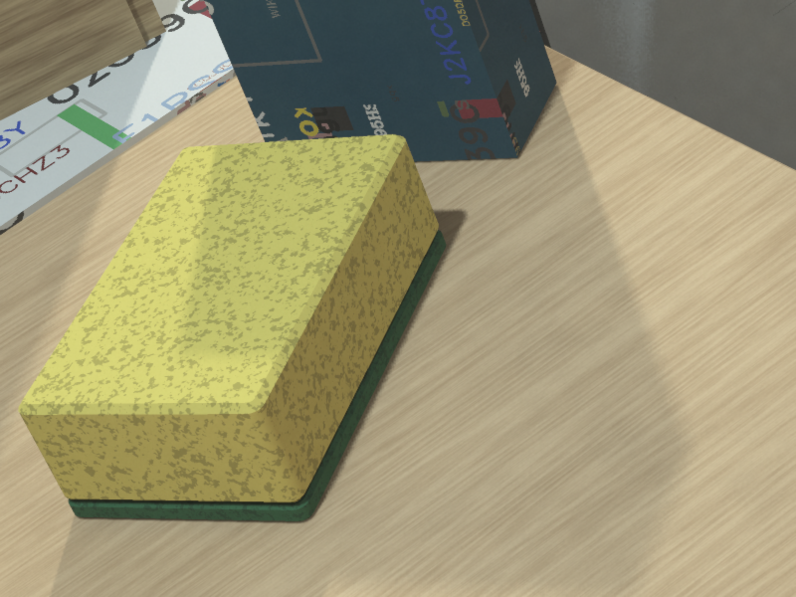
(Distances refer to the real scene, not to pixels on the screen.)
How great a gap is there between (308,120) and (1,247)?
0.11 m

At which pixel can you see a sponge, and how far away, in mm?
(238, 332), 643 mm

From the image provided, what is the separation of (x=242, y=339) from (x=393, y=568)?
73 millimetres

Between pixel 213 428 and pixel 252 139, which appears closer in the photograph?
pixel 213 428

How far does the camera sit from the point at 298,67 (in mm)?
746

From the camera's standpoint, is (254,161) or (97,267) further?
(97,267)

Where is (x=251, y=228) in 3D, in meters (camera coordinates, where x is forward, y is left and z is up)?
(0.680, 0.040, 0.019)

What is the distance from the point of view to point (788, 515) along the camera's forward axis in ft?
1.92

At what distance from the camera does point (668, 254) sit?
0.68 metres

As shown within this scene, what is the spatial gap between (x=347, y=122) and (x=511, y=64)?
5.5cm

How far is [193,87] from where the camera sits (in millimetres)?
830

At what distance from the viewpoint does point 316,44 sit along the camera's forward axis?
0.74 metres

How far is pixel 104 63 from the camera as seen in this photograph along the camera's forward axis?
33.86 inches

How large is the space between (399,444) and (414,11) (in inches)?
5.38

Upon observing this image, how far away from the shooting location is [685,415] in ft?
2.05

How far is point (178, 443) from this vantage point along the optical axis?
63.5 cm

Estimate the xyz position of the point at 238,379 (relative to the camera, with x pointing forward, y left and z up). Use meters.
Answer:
(0.627, 0.040, -0.021)
